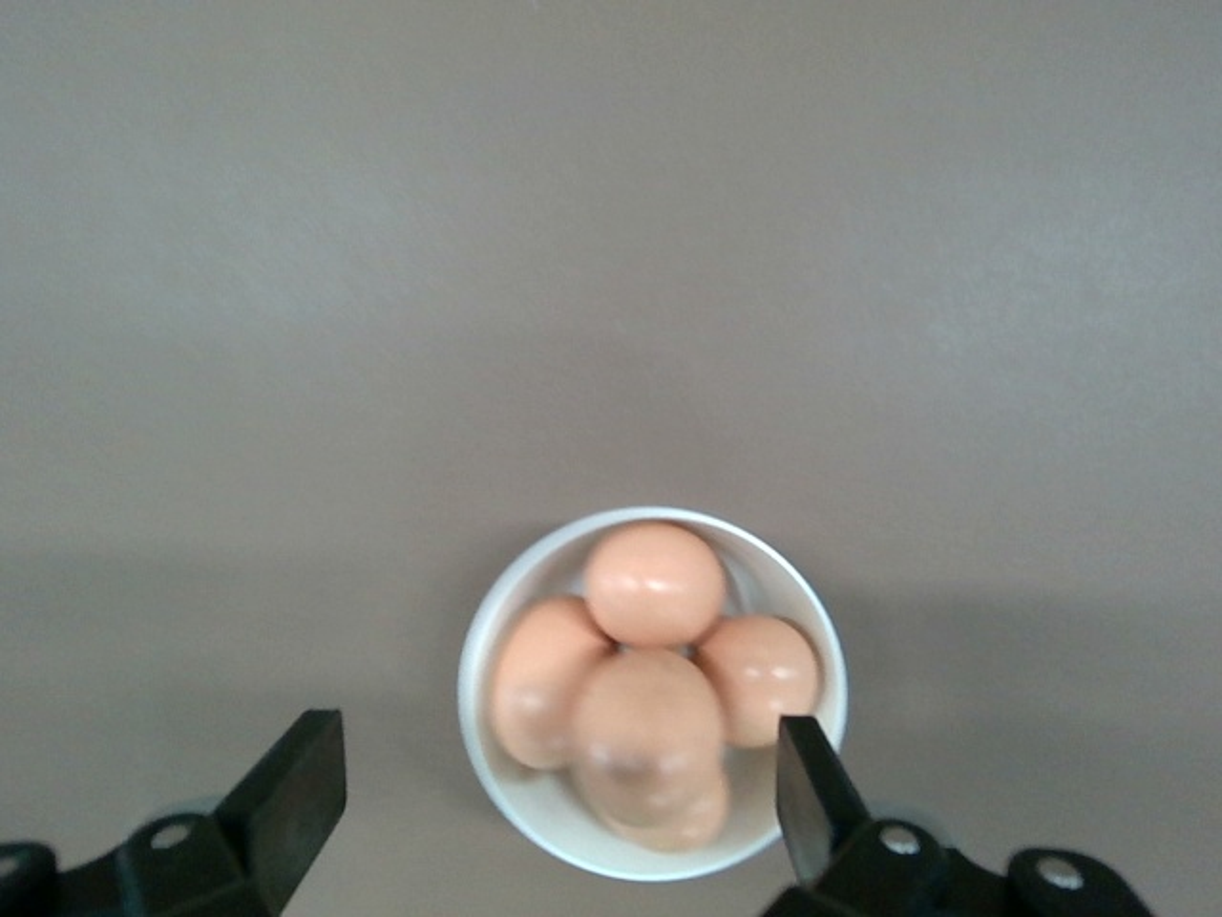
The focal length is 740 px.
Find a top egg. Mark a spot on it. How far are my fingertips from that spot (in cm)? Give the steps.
Where the fingertips would meet: pixel (566, 730), depth ≈ 16.4 cm
Top egg: pixel (655, 581), depth ≈ 22.2 cm
Forward = object depth - fingertip depth = 22.2 - 16.4 = 5.8 cm
Right of the fingertips ≈ 2.3 cm
Down from the fingertips ≈ -2.4 cm
Total distance = √(forward² + right² + down²) = √(5.8² + 2.3² + (-2.4)²) = 6.7 cm
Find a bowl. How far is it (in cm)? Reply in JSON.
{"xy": [541, 803], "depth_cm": 23.7}
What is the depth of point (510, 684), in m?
0.229
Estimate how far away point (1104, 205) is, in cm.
26.8
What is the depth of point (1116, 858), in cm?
27.9
